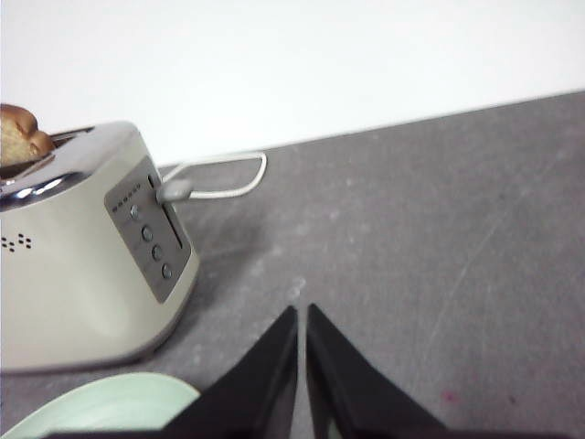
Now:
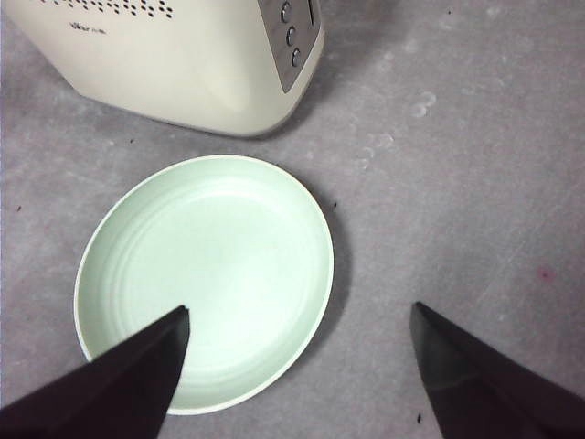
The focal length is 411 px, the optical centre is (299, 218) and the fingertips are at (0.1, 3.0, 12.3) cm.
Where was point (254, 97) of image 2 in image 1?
[129, 315]
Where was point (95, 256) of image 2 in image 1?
out of view
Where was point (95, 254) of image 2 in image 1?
out of view
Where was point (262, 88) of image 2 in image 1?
[135, 303]
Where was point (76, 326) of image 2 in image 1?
out of view
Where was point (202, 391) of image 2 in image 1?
out of view
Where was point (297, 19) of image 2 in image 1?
[161, 240]
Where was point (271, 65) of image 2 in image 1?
[138, 277]
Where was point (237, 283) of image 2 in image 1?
out of view
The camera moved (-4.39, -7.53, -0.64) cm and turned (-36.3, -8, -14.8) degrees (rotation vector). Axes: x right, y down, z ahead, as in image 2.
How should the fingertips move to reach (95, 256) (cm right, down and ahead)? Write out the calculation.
In image 1: out of view, so can't triangulate
Estimated depth ≈ 32.9 cm
Right of the camera = (x - centre x) × depth / focal length = (95 - 299) × 32.9 / 411 = -16.3 cm
Down from the camera = (y - centre y) × depth / focal length = (256 - 218) × 32.9 / 411 = 3.0 cm
Offset = (right, down, depth) - fingertips = (-16.3, 3.0, 32.9) - (0.1, 3.0, 12.3) = (-16.4, 0.0, 20.6) cm
If I closed now, would that point be between the fingertips? no
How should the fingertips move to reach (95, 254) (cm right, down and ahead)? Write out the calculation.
In image 1: out of view, so can't triangulate
Estimated depth ≈ 32.9 cm
Right of the camera = (x - centre x) × depth / focal length = (95 - 299) × 32.9 / 411 = -16.3 cm
Down from the camera = (y - centre y) × depth / focal length = (254 - 218) × 32.9 / 411 = 2.9 cm
Offset = (right, down, depth) - fingertips = (-16.3, 2.9, 32.9) - (0.1, 3.0, 12.3) = (-16.4, -0.1, 20.6) cm
If I closed now, would that point be between the fingertips? no
